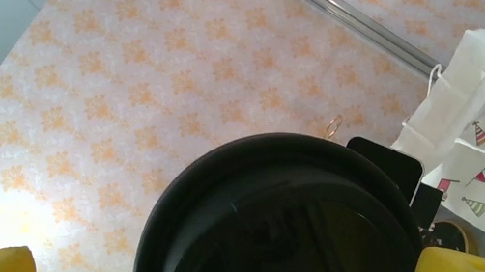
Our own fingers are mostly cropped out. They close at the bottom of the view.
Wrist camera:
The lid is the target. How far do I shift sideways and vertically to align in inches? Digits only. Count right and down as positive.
[0.6, -0.1]
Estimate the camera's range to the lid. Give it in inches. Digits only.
3.7
